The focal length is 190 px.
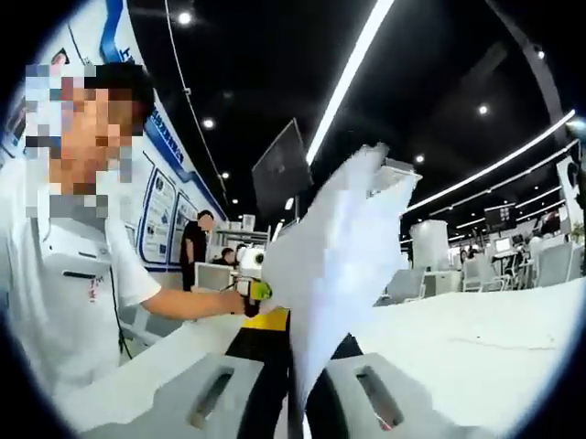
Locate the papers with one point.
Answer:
(340,255)

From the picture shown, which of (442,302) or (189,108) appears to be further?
(189,108)

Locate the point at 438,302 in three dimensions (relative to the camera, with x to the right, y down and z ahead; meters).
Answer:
(0.625, 0.347, 0.605)

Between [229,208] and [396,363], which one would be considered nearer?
[396,363]

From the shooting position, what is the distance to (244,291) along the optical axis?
29.7cm

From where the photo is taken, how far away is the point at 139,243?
1.572 meters

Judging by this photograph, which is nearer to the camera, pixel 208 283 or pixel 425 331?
pixel 425 331

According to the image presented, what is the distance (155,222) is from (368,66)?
3135mm

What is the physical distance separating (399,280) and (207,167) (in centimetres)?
416.3

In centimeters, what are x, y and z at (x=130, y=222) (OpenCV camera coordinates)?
(-160.6, 0.6, 139.7)

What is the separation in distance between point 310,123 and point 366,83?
1088 mm

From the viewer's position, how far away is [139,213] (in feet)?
5.117

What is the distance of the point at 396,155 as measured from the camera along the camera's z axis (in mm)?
3016

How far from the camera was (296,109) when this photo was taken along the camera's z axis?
239.0cm

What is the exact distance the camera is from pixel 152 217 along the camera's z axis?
1833mm

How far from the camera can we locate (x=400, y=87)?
1.686 metres

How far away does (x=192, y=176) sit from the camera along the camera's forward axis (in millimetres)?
3058

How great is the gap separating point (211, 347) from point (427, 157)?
13.012 ft
